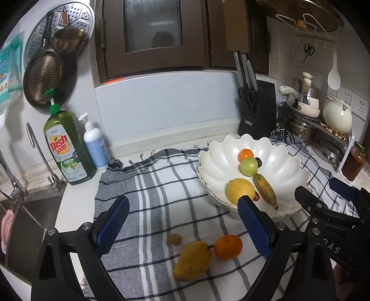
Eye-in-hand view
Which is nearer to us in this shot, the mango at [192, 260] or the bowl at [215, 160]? the mango
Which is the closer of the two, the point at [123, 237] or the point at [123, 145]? the point at [123, 237]
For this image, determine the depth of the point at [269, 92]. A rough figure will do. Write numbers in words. sixteen inches
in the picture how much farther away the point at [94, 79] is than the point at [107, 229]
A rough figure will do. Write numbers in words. ten inches
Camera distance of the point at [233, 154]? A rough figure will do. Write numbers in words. sixteen inches
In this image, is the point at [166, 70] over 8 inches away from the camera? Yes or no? yes
